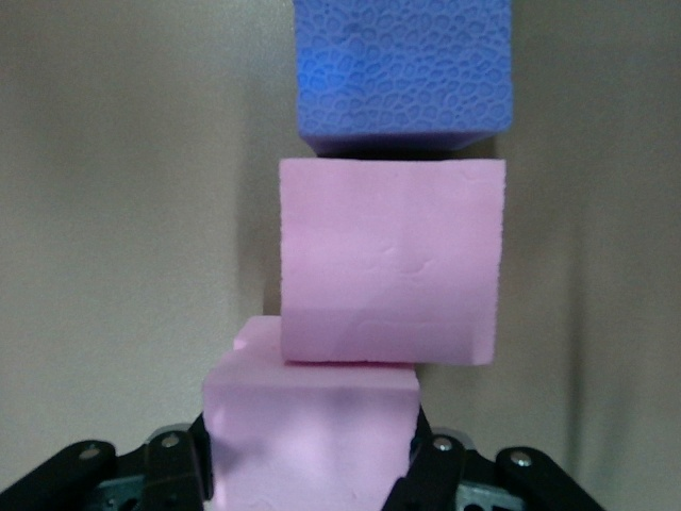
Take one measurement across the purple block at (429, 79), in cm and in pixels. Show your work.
Actual size ≈ 5.7 cm
Opposite edges: (297, 79), (511, 79)
Size in the image = 511 − 297 = 214 px
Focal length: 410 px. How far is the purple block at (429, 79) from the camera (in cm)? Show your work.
Distance from the camera = focal length × actual size ÷ size in the image = 410 × 5.7 ÷ 214 = 10.9 cm
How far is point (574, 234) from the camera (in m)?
0.171
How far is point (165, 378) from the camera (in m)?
0.189
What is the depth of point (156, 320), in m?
0.184
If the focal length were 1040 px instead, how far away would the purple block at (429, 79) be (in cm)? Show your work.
Distance from the camera = focal length × actual size ÷ size in the image = 1040 × 5.7 ÷ 214 = 27.7 cm
